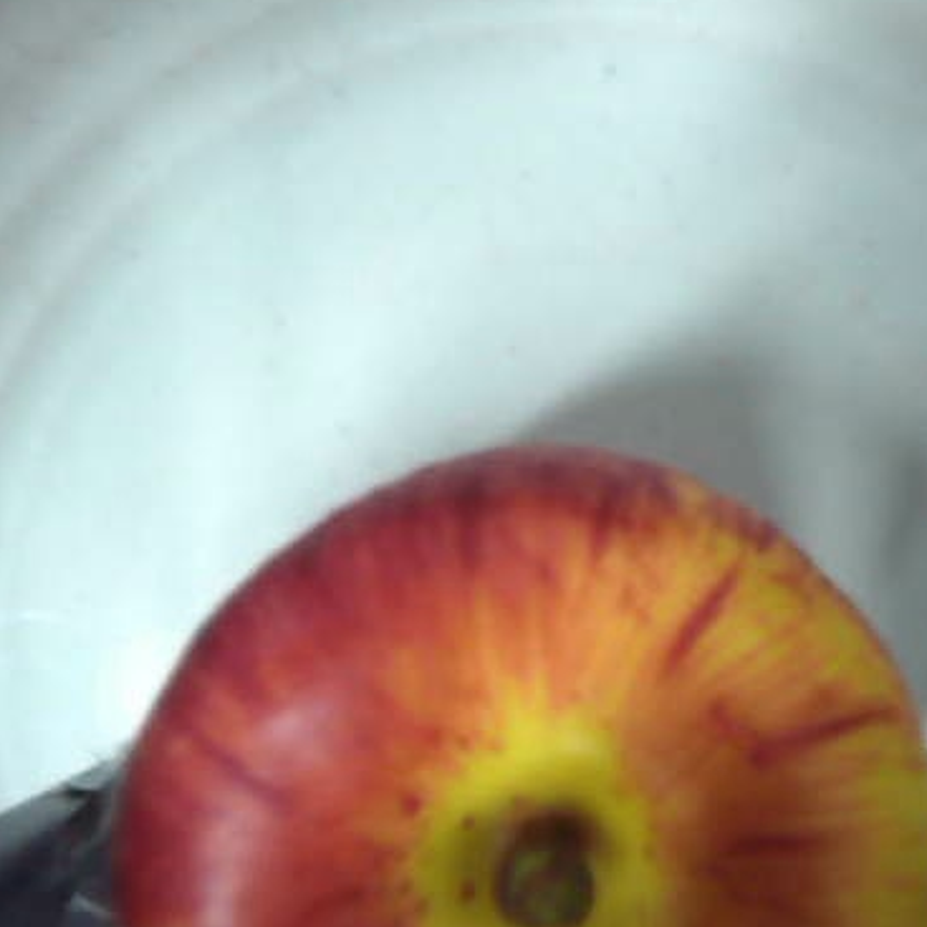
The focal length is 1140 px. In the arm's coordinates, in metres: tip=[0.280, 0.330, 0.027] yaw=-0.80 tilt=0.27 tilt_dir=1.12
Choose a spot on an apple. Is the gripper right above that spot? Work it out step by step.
Apple: pixel (539, 809)
Where the gripper would land: (534, 784)
Offset right in the picture ~ 0.005 m
Offset up in the picture ~ 0.015 m (as if seen from straight overhead; perspective puts the point's pixel below the landing spot)
Picture right, in the arm's axes = (cos(yaw), sin(yaw)) = (cos(-0.80), sin(-0.80)) = (0.697, -0.717)
Picture up, in the arm's axes = (-sin(yaw), cos(yaw)) = (0.717, 0.697)
Move = offset right * picture right + offset up * picture up = 0.005 * (0.697, -0.717) + 0.015 * (0.717, 0.697) = (0.014, 0.007) m
Goal = tip + move = (0.280, 0.330) + (0.014, 0.007) = (0.294, 0.337) m
Distance to move = sqrt(0.014**2 + 0.007**2) = 0.016 m
Lined up (within 0.02 m)? 0.016 < 0.02, so yes
